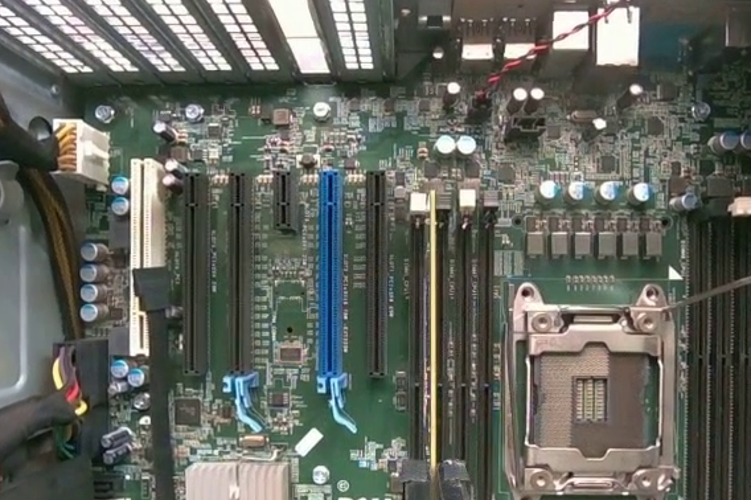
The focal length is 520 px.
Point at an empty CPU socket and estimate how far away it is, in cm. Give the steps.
Position in the image: (590, 390)
Edge pixels: (589, 494), (591, 305)
Apparent span = √((591 − 589)² + (494 − 305)²) = 189 px
Real span ≈ 8.4 cm
Depth = focal length × real span / apparent span = 520 × 8.4 / 189 = 23.1 cm
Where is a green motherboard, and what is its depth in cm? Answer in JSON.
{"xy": [280, 363], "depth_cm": 23.8}
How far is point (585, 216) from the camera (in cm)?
23.4
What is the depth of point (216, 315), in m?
0.239
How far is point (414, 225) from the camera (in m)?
0.231
